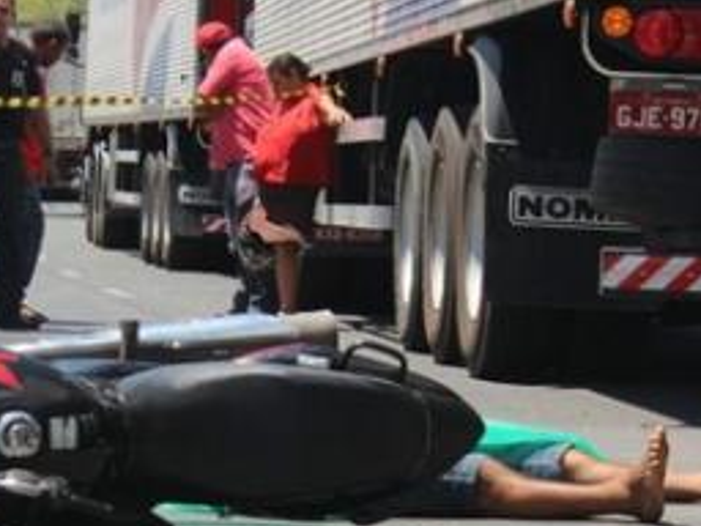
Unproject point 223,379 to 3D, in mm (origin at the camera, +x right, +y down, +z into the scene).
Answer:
(-302, 276, 7207)

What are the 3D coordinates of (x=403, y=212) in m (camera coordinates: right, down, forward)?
(0.27, -0.26, 15.41)

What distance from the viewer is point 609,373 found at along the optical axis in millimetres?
13840

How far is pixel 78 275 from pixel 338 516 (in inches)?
656

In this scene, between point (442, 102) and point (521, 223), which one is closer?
point (521, 223)

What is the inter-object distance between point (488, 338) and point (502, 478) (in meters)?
5.14

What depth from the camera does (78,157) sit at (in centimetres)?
5280

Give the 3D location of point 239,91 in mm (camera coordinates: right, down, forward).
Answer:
(-619, -955, 16966)

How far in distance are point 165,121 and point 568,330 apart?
43.2ft

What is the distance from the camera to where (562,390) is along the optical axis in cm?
1307

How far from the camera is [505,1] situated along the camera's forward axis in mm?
12892

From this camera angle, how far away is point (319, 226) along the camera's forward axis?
18379 mm

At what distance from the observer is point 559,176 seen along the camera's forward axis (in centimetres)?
1291

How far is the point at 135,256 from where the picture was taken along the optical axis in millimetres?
29672

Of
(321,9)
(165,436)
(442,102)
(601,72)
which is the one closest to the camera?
(165,436)

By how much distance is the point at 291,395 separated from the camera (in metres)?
7.24

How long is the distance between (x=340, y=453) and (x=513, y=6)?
18.5 ft

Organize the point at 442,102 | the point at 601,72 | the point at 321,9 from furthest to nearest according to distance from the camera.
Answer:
the point at 321,9 > the point at 442,102 > the point at 601,72

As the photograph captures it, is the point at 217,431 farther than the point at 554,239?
No

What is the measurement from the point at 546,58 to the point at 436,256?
5.48ft

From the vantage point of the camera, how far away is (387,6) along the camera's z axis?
16.2 meters

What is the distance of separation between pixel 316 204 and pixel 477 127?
10.1 feet

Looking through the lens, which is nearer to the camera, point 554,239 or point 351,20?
point 554,239
